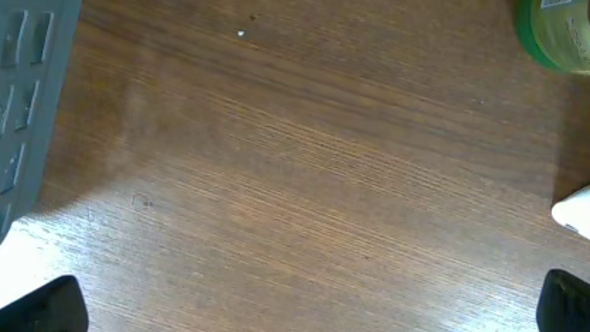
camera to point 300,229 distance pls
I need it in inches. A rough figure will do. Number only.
12
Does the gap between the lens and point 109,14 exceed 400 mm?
No
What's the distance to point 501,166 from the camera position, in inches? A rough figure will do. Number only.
11
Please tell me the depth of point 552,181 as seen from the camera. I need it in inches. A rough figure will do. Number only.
11
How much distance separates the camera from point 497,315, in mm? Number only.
294
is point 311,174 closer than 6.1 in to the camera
No
